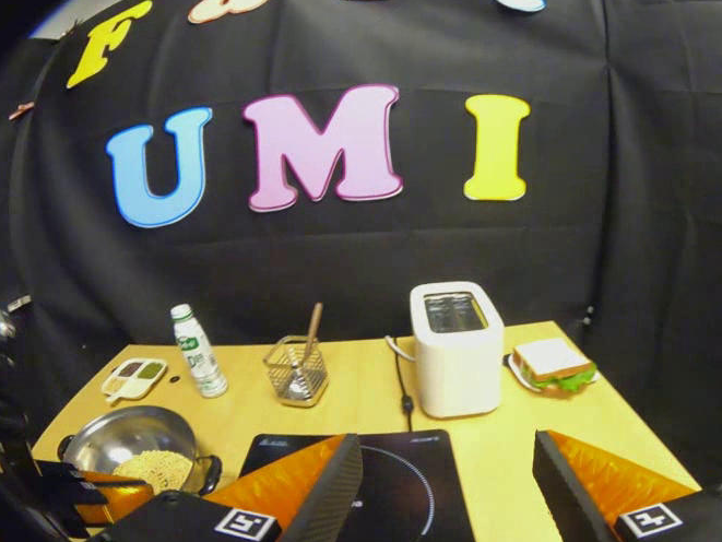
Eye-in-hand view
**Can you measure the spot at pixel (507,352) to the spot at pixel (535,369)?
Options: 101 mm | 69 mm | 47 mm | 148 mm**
148 mm

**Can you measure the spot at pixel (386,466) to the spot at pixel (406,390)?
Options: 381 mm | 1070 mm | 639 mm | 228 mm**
228 mm

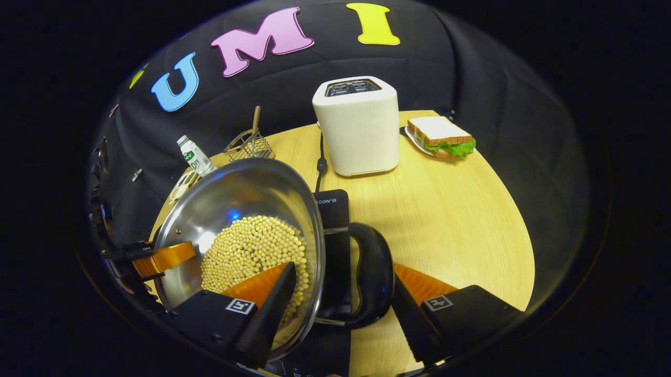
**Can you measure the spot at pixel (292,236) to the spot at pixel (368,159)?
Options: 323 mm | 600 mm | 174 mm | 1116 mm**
174 mm

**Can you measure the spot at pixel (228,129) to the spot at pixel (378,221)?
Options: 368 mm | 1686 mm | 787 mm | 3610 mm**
787 mm

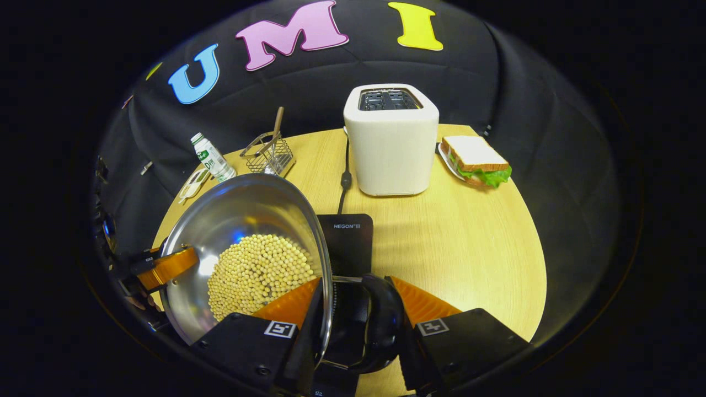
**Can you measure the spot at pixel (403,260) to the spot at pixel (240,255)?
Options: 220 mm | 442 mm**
220 mm

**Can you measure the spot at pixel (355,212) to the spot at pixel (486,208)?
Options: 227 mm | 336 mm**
227 mm

